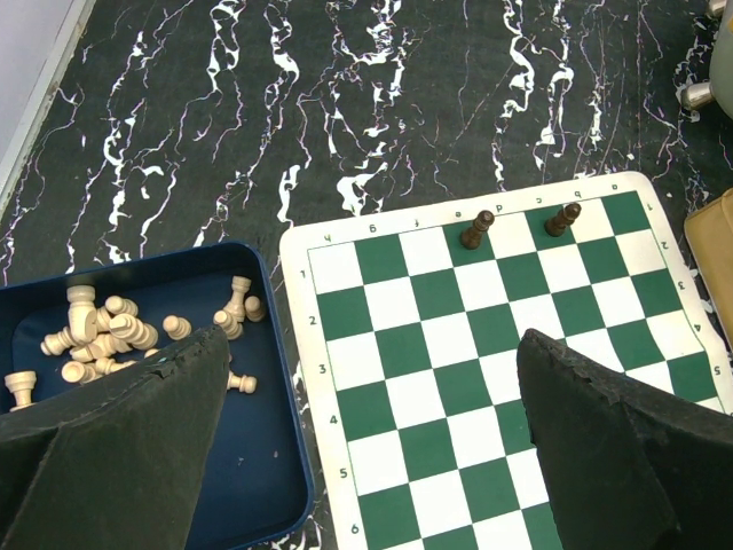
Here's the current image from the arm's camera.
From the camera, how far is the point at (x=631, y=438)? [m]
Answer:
Around 0.081 m.
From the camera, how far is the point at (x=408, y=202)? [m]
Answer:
Around 0.411 m.
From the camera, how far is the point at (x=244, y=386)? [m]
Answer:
Around 0.345 m.
